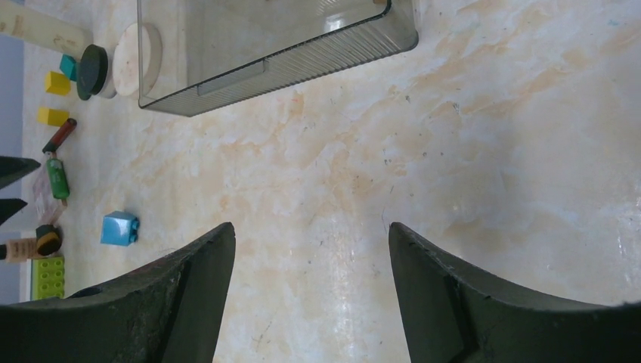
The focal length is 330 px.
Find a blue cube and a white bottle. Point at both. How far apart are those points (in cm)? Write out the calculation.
Blue cube: at (121, 223), depth ≈ 36.3 cm
White bottle: at (43, 30), depth ≈ 42.5 cm
Difference across the image ≈ 28.4 cm
Depth difference = 42.5 − 36.3 = 6.2 cm
Straight-line distance = √(difference across the image² + depth difference²) = √(28.4² + 6.2²) = 29.1 cm
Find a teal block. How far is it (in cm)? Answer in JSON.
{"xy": [67, 62], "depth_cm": 48.6}
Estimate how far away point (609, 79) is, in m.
0.151
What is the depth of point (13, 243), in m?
0.494
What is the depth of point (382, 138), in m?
0.213
